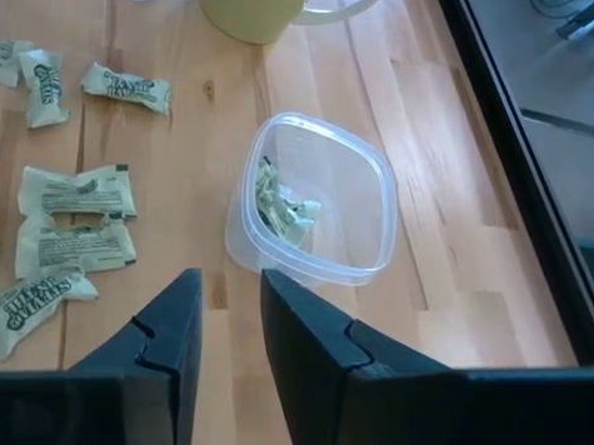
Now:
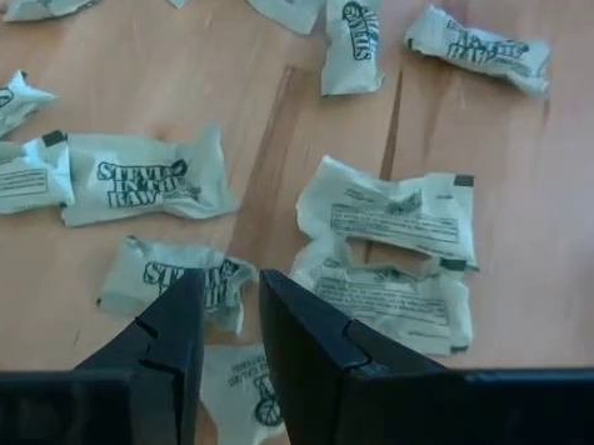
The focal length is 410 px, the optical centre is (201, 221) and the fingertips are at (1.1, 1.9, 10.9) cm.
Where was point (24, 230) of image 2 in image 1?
out of view
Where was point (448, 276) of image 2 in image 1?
[115, 223]
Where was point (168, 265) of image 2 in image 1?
out of view
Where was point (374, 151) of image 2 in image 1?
[69, 159]
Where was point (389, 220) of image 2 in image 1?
[78, 198]
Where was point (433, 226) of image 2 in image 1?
[105, 197]
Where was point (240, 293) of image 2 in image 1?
out of view
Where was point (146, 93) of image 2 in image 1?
out of view
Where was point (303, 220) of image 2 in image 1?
[23, 208]
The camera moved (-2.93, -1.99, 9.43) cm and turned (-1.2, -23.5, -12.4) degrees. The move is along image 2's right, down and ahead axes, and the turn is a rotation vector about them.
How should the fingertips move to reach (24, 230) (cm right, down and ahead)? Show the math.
Match in image 1: out of view, so can't triangulate
Depth by eye ≈ 13.3 cm
Right of the camera = (x − centre x) × depth ÷ focal length = (24 − 201) × 13.3 ÷ 410 = -5.7 cm
Down from the camera = (y − centre y) × depth ÷ focal length = (230 − 221) × 13.3 ÷ 410 = 0.3 cm
From the fingertips = (right, down, depth) − fingertips = (-5.7, 0.3, 13.3) − (1.1, 1.9, 10.9) = (-6.8, -1.6, 2.4) cm
Would the fingertips close on that exact spot? no
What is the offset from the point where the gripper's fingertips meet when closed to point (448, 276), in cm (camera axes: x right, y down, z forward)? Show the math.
Match in image 1: (115, 223)
Lens distortion: small
With the camera's turn undone = (115, 223) rotated by (1.2, 23.5, 12.4) degrees = (287, 214)
Disparity in x = 287 − 448 = -161 px
Pixels from centre = 287 − 201 = 86 px
Depth = (focal length × move right − pixels from centre × move ahead) ÷ disparity = (410 × (-2.93) − 86 × 9.43) ÷ (-161) = (-1201.3 − 810.98) ÷ (-161) = -2012.28 ÷ (-161) = 12.5 cm
Right of the camera = (x − centre x) × depth ÷ focal length = (448 − 201) × 12.5 ÷ 410 = 7.5 cm
Down from the camera = (y − centre y) × depth ÷ focal length = (276 − 221) × 12.5 ÷ 410 = 1.7 cm
From the fingertips = (right, down, depth) − fingertips = (7.5, 1.7, 12.5) − (1.1, 1.9, 10.9) = (6.4, -0.2, 1.6) cm
Would the fingertips close on that exact spot? no
